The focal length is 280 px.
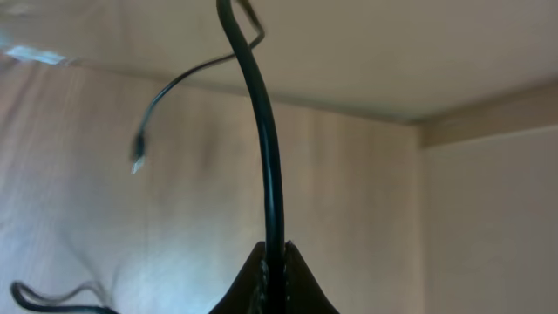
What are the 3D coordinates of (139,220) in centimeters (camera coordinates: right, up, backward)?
(-20.7, -9.2, -41.4)

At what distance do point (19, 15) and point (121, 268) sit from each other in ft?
1.094

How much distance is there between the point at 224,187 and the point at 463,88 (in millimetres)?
450

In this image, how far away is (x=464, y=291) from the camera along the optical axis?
532mm

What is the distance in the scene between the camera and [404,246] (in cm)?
58.8

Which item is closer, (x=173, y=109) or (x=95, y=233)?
(x=95, y=233)

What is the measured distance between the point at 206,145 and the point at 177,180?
0.073 m

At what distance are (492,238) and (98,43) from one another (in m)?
0.696

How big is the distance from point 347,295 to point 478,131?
40.2cm

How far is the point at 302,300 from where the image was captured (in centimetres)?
5.9

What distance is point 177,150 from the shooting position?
449 mm

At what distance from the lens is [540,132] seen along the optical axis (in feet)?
1.498

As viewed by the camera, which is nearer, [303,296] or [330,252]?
[303,296]

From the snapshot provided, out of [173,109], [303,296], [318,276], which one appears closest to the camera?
[303,296]

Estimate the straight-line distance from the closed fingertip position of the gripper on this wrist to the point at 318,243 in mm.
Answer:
445

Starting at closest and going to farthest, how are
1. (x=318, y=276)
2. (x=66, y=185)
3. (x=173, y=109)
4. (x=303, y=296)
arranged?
(x=303, y=296), (x=66, y=185), (x=173, y=109), (x=318, y=276)

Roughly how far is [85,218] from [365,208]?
1.563 feet

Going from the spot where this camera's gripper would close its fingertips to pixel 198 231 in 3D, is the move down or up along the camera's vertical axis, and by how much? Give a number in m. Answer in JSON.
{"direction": "down", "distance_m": 0.082}

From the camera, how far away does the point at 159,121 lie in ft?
1.463

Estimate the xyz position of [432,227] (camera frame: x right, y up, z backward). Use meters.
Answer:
(0.328, -0.149, -0.603)

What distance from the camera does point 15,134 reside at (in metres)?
0.375

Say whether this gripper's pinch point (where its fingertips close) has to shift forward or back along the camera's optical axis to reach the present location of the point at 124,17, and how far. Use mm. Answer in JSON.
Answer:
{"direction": "forward", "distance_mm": 221}

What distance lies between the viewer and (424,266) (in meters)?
0.600

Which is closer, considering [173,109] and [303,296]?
[303,296]

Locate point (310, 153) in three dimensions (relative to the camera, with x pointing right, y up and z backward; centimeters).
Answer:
(5.8, 0.8, -53.9)

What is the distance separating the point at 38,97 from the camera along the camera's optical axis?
0.390m

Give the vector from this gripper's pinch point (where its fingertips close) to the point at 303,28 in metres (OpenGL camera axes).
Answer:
(0.029, 0.187, -0.240)
